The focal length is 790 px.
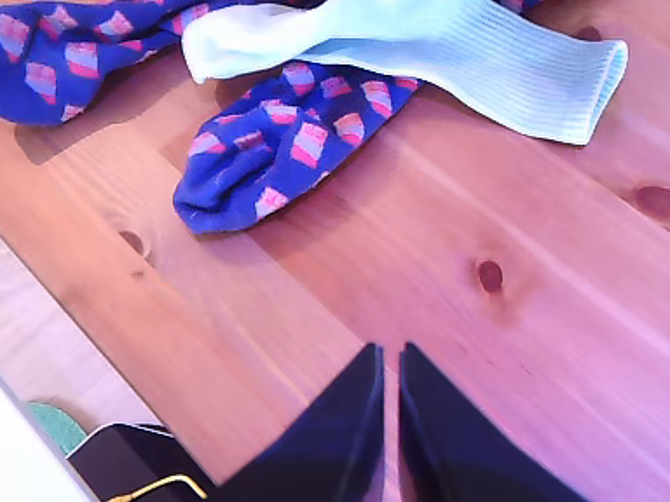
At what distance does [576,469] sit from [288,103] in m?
0.224

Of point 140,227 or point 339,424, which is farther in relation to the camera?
point 140,227

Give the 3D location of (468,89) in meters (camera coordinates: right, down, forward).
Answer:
(0.070, -0.085, 0.409)

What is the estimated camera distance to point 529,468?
0.297 ft

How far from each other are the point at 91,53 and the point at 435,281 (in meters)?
0.220

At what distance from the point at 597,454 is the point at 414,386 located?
243 mm

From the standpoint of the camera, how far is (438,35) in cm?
41.9

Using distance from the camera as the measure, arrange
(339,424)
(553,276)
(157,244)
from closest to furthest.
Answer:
(339,424)
(553,276)
(157,244)

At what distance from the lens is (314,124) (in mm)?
387

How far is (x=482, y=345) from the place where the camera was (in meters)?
0.356

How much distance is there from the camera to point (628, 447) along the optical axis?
1.076 feet

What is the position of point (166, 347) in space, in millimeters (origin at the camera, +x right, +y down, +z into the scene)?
(-78, 45, 375)

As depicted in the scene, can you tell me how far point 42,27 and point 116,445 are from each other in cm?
22.3

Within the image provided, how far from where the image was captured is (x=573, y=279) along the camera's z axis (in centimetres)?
36.4

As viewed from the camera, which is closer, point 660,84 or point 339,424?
point 339,424

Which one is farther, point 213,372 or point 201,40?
point 201,40

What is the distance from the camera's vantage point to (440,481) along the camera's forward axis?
0.090 meters

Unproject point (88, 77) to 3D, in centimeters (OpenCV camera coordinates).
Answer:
(-13.1, -9.3, 42.5)

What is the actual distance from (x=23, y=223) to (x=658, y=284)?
0.315 meters

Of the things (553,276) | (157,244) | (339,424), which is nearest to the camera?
(339,424)

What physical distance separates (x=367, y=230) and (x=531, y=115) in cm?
10.5

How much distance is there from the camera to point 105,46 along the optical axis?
0.429m

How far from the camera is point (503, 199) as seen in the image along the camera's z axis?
38.8cm
